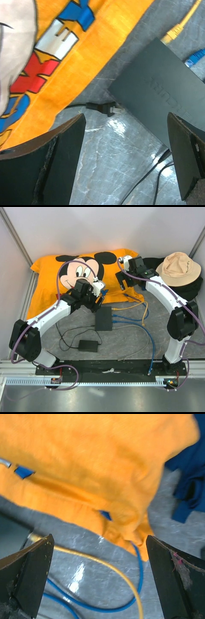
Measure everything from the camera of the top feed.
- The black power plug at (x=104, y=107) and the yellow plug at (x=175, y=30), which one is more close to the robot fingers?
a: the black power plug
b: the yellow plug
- a: the black power plug
